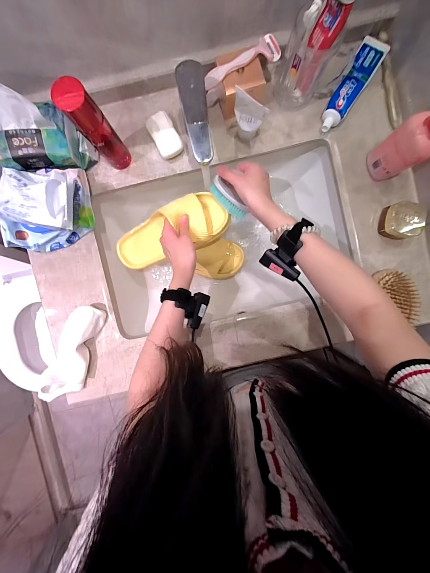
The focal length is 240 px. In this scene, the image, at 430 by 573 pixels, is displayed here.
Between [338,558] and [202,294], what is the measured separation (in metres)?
0.370

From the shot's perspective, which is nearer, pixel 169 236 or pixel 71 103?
pixel 71 103

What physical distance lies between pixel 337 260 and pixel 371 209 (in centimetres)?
25.4

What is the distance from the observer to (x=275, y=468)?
22.7cm

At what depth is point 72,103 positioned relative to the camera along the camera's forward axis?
327 mm

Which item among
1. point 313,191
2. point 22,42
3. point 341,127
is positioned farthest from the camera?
point 313,191

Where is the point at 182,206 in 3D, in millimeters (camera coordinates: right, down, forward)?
(-62, -155, 469)

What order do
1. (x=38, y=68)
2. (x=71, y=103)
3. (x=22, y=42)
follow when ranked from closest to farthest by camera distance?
(x=71, y=103) → (x=22, y=42) → (x=38, y=68)

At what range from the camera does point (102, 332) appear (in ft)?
1.666

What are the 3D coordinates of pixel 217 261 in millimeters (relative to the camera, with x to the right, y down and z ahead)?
(6, -61, 604)

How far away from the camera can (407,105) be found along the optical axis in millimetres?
475

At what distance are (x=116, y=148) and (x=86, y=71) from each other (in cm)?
13.5

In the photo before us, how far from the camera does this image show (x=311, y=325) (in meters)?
0.505

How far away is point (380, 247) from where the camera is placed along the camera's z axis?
49.6cm

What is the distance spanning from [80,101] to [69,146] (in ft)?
0.484

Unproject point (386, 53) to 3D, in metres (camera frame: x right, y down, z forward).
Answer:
(0.337, -0.460, 0.479)

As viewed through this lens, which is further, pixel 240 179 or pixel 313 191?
pixel 313 191

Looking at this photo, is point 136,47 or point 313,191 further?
point 313,191

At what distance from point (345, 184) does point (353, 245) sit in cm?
12.5

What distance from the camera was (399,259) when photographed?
1.638 feet

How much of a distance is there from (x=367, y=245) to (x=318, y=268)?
0.240 meters

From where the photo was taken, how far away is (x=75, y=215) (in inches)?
17.78

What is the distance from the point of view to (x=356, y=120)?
491 mm
